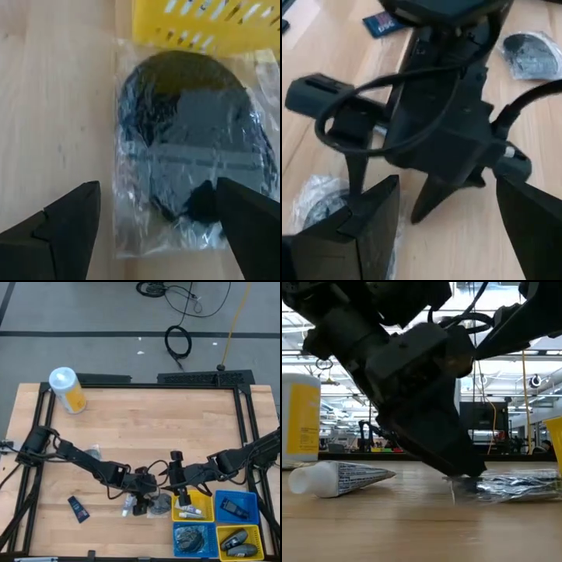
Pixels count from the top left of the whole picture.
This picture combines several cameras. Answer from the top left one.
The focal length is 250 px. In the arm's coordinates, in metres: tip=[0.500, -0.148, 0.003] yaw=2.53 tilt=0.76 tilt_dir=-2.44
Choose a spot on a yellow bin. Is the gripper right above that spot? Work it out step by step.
Yellow bin: at (247, 22)
Going straight down, the gripper lands at: (155, 186)
Error right in the image ≈ 0.039 m
Error up in the image ≈ 0.075 m
Image right, in the arm's axes = (cos(yaw), sin(yaw)) = (cos(2.53), sin(2.53)) = (-0.819, 0.574)
Image up, in the arm's axes = (-sin(yaw), cos(yaw)) = (-0.574, -0.819)
Move = error right × image right + error up × image up = 0.039 × (-0.819, 0.574) + 0.075 × (-0.574, -0.819) = (-0.075, -0.039) m
Target = tip + move = (0.500, -0.148) + (-0.075, -0.039) = (0.425, -0.187) m
Distance to move = √((-0.075)² + (-0.039)²) = 0.085 m
Lined up (within 0.02 m)? 0.085 ≥ 0.02, so no
